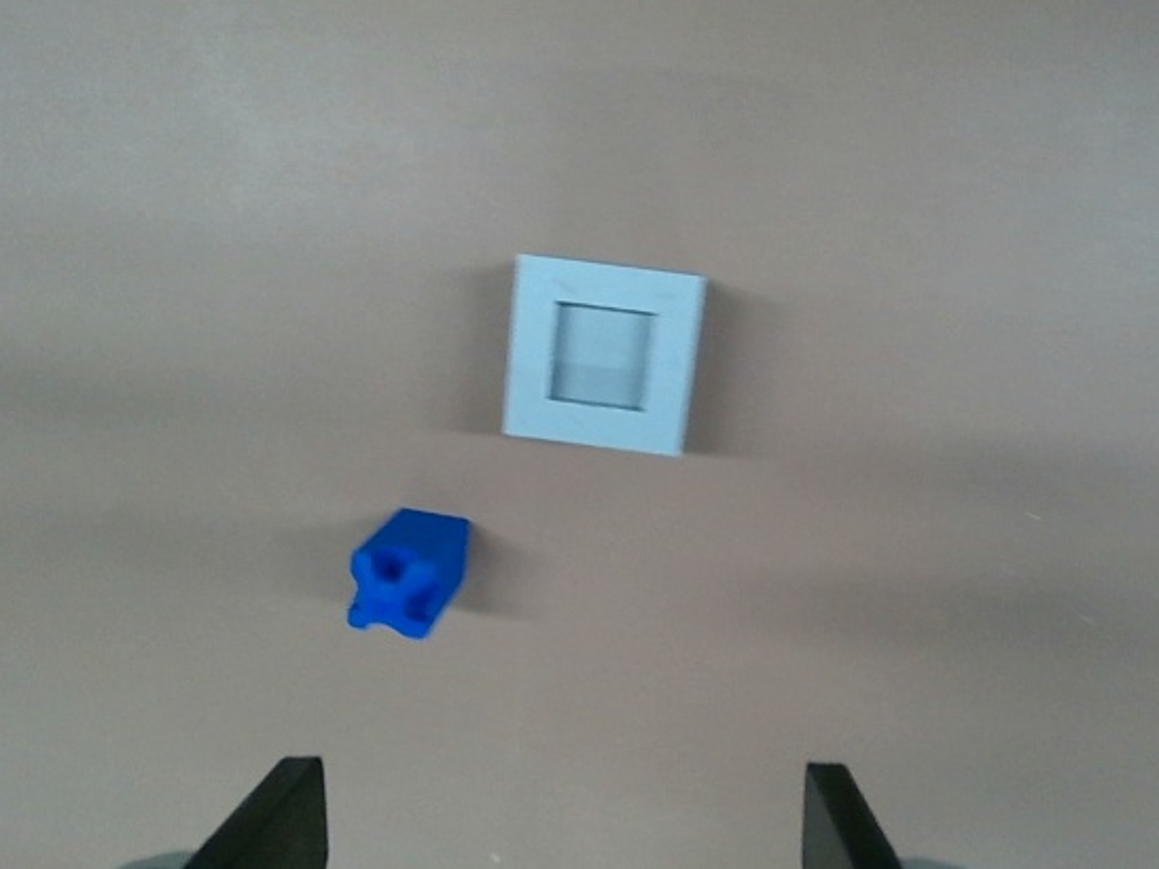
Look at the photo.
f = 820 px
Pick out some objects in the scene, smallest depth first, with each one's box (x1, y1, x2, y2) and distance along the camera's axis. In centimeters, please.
- light blue square box: [502, 254, 706, 456], 41.4 cm
- blue plastic block: [347, 509, 470, 638], 43.9 cm

